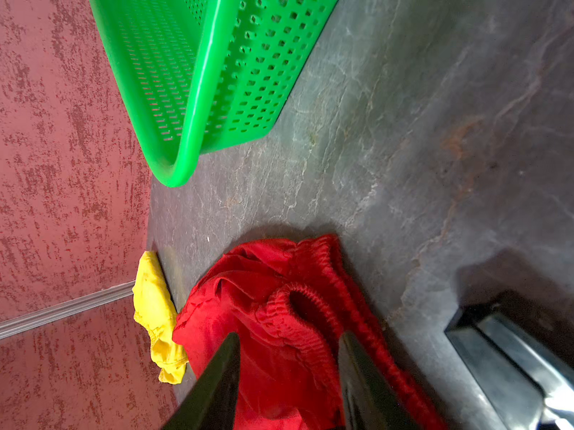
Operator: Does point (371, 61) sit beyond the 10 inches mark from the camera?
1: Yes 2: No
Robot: 2: No
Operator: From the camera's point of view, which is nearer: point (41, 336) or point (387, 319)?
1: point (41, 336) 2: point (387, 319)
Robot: 2: point (387, 319)
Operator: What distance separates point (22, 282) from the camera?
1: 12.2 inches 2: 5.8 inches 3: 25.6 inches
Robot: 3: 25.6 inches
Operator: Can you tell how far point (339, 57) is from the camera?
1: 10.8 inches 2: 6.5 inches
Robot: 2: 6.5 inches
